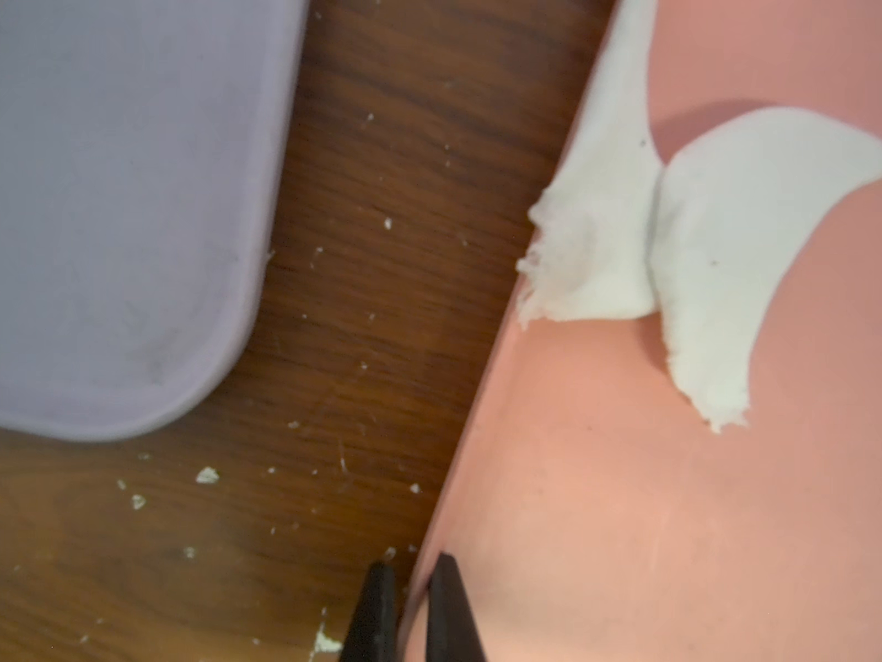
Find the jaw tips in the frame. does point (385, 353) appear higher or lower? higher
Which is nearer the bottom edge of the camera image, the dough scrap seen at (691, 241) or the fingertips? the fingertips
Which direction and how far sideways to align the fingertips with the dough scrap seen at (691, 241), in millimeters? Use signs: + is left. -67
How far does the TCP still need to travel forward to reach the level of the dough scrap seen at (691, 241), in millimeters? 21
